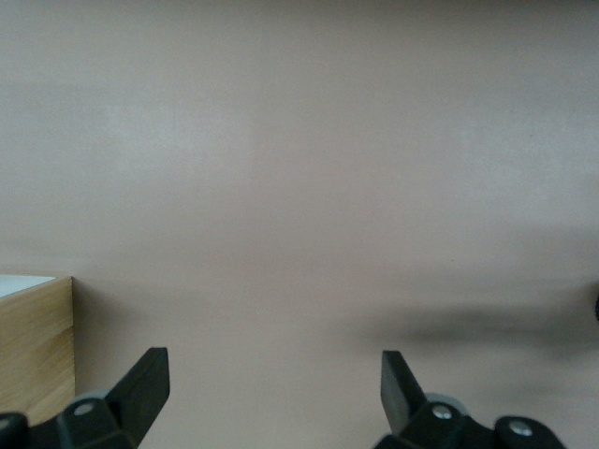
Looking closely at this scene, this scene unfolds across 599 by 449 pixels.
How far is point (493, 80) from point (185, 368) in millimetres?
589

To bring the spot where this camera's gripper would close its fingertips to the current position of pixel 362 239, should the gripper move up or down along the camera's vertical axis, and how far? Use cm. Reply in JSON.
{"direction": "up", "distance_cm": 4.0}

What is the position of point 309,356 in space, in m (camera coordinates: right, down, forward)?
(0.011, 0.190, 0.525)

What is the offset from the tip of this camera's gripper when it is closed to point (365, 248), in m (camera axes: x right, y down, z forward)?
(0.099, -0.029, 0.342)

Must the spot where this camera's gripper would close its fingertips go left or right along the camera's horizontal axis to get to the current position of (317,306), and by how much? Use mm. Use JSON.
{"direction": "right", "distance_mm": 33}

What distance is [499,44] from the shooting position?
1.544 feet

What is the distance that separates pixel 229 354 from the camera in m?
0.528

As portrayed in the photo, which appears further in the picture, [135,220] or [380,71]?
[135,220]

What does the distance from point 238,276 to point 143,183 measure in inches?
7.30

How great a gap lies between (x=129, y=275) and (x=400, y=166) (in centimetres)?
41.2

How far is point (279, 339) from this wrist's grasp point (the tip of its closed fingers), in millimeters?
375

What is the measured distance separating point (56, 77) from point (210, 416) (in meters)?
0.532

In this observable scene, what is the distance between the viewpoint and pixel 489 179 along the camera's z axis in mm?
490

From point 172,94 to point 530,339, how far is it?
1.992ft

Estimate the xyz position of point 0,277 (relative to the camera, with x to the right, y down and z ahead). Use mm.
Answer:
(-421, 72, 501)

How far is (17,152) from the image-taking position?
1.658ft

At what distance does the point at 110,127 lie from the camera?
49.8 centimetres

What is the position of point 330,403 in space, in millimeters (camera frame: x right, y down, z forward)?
(43, 262, 532)

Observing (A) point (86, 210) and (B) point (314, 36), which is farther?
(A) point (86, 210)

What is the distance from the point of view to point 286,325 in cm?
52.1

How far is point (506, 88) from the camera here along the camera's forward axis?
0.477 meters

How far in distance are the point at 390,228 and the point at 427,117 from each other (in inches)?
6.19

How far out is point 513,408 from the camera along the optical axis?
1.717 ft

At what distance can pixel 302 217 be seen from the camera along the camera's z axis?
503 mm

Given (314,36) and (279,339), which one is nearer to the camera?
(314,36)
